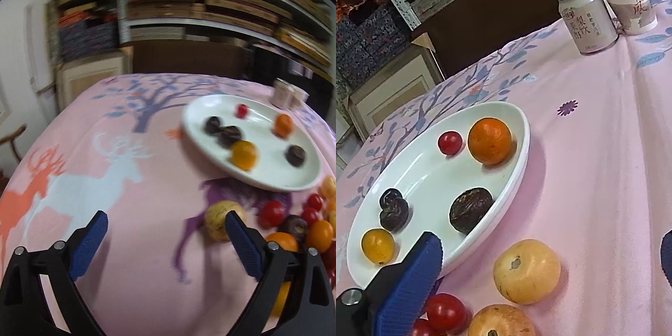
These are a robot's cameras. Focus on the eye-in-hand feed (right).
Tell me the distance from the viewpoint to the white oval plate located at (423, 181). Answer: The camera sees the white oval plate located at (423, 181) at a depth of 382 mm.
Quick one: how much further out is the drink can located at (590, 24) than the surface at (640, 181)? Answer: The distance from the camera to the drink can located at (590, 24) minus the distance to the surface at (640, 181) comes out to 164 mm.
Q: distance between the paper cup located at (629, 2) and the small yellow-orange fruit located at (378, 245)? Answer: The segment joining the paper cup located at (629, 2) and the small yellow-orange fruit located at (378, 245) has a length of 419 mm.
